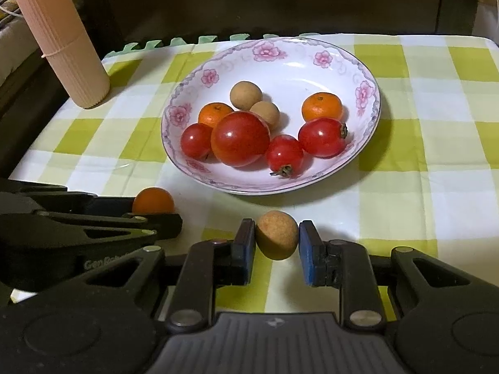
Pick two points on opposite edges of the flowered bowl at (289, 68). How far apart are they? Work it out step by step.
True size ≈ 17.6 cm
Edge pixels: (161, 130), (380, 102)
Apparent size = √((380 − 161)² + (130 − 102)²) = 221 px
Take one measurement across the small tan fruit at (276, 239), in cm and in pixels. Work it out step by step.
True size ≈ 2.3 cm
Edge pixels: (276, 210), (276, 260)
Apparent size = 260 − 210 = 50 px
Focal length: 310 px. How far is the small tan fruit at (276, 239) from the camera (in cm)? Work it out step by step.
Distance from the camera = focal length × true size ÷ apparent size = 310 × 2.3 ÷ 50 = 14.3 cm
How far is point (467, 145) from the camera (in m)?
0.220
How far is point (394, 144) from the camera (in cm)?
23.7
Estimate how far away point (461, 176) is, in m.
0.206
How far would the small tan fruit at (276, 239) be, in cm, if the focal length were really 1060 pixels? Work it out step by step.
Distance from the camera = focal length × true size ÷ apparent size = 1060 × 2.3 ÷ 50 = 48.8 cm
